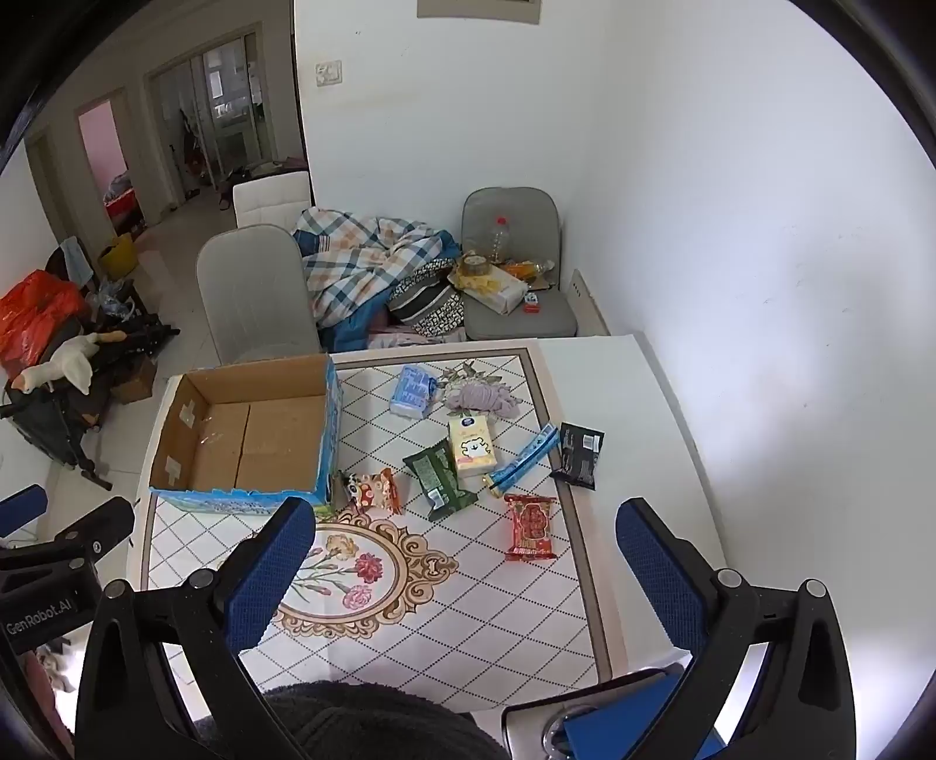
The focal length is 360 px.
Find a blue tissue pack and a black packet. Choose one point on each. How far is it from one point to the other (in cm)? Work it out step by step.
Blue tissue pack: at (414, 390), depth: about 62.5 cm
Black packet: at (580, 455), depth: about 58.8 cm
Difference in the image plane: about 30.4 cm
Depth difference = 62.5 - 58.8 = 3.7 cm
Distance = sqrt(difference in the image plane^2 + depth difference^2) = sqrt(30.4^2 + 3.7^2) = 30.6 cm
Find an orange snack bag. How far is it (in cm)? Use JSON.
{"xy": [375, 491], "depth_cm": 51.5}
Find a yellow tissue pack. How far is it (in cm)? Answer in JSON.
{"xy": [471, 448], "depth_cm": 55.7}
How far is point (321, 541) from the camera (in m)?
0.49
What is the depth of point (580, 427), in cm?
62.7
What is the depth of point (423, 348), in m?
0.73
